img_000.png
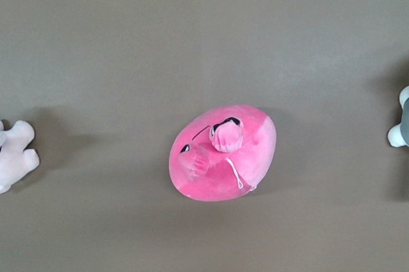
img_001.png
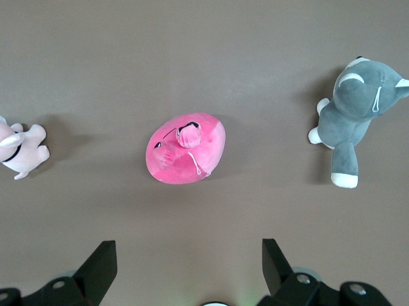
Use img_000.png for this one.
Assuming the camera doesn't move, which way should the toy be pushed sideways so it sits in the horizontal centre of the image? Right.
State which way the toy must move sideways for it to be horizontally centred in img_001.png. Right.
